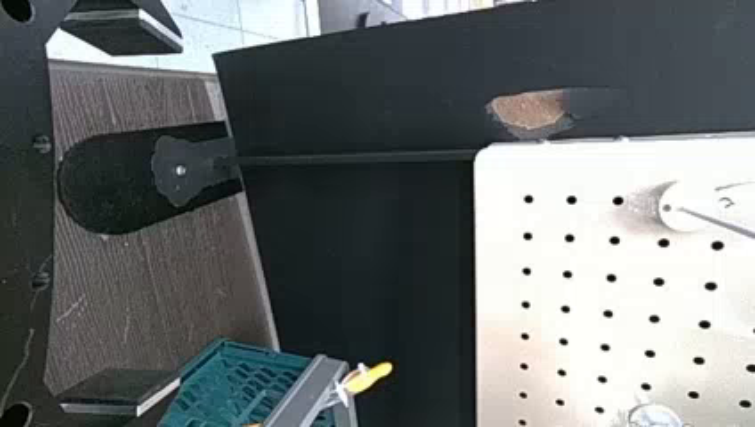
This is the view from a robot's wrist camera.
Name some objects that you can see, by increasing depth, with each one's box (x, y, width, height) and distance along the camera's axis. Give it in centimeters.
- white pegboard: [475, 133, 280, 294]; 28.8 cm
- teal plastic basket: [160, 340, 175, 87]; 36.3 cm

